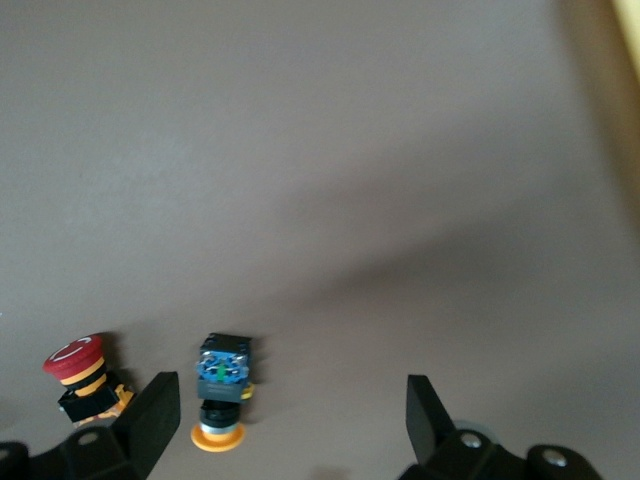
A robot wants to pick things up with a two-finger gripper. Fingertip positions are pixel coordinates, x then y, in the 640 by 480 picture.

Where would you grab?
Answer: [[192, 359], [266, 363]]

